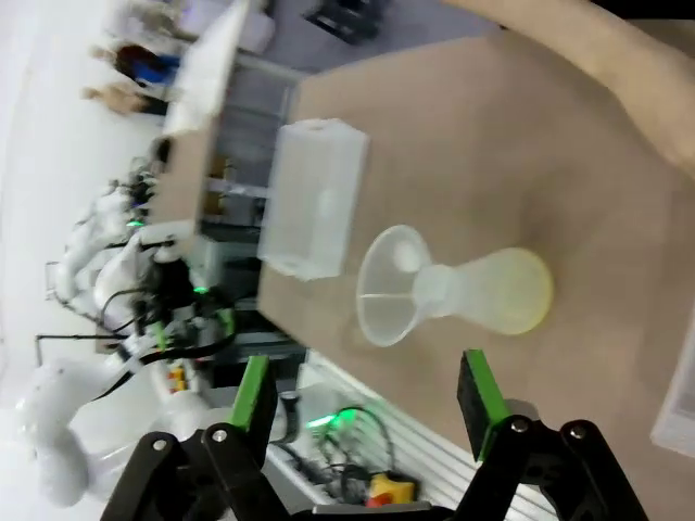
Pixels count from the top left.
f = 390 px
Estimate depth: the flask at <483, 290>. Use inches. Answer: Depth: 14.4 in.
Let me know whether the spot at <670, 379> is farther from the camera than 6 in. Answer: yep
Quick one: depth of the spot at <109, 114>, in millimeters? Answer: Maybe 3433 mm.
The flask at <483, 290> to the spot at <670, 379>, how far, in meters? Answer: I'd say 0.232 m.
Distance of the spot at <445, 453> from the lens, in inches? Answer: 27.0 in from the camera.
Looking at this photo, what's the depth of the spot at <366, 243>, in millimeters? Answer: That's 682 mm.
